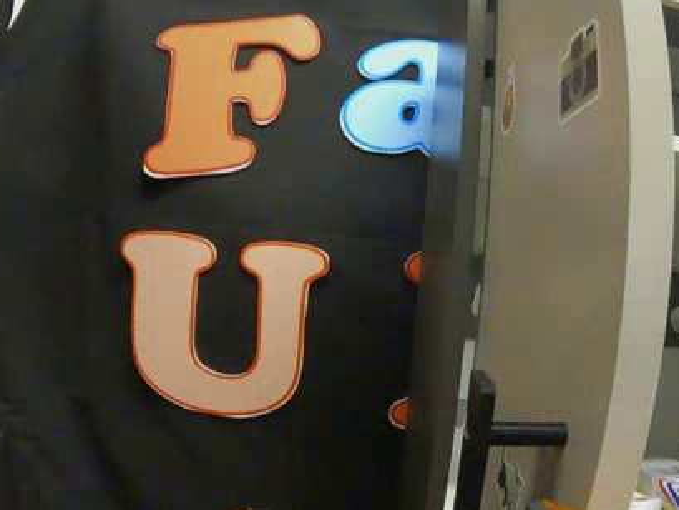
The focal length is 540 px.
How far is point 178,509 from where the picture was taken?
0.815m

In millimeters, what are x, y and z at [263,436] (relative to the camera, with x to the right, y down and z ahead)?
(-128, 327, 801)

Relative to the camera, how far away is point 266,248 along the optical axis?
30.91 inches

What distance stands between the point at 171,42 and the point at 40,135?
11.21 inches

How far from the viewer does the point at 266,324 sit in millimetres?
795

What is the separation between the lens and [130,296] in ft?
2.637

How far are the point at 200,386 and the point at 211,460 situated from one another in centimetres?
15.1

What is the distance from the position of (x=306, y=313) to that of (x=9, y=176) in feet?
1.882

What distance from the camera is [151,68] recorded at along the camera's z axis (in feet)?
2.642

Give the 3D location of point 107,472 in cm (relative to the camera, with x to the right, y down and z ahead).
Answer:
(-42.6, 43.2, 81.4)

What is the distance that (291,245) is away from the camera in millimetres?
786

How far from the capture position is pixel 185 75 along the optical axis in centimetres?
80.0

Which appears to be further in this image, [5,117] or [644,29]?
[5,117]

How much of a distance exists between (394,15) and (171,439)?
87.6cm

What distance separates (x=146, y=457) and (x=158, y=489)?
73 mm

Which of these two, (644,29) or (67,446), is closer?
(644,29)

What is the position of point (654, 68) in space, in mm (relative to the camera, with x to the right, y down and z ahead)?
(111, -77, 155)

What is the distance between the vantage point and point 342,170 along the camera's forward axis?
2.592 ft

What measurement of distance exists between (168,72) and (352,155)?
35.2cm

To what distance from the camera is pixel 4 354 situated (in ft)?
2.469

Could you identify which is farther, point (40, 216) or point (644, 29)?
point (40, 216)
